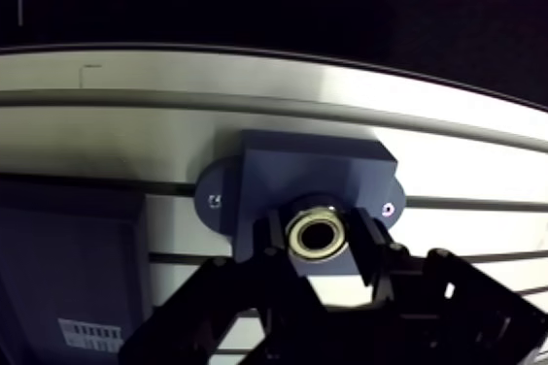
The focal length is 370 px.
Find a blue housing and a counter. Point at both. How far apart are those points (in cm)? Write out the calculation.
Blue housing: pixel (313, 170), depth: about 16.9 cm
Counter: pixel (85, 121), depth: about 17.4 cm
Difference in the image plane: about 11.6 cm
Depth difference = 17.4 - 16.9 = 0.5 cm
Straight-line distance = sqrt(difference in the image plane^2 + depth difference^2) = sqrt(11.6^2 + 0.5^2) = 11.6 cm
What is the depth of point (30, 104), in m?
0.169
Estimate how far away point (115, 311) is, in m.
0.236
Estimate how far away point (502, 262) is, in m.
0.256
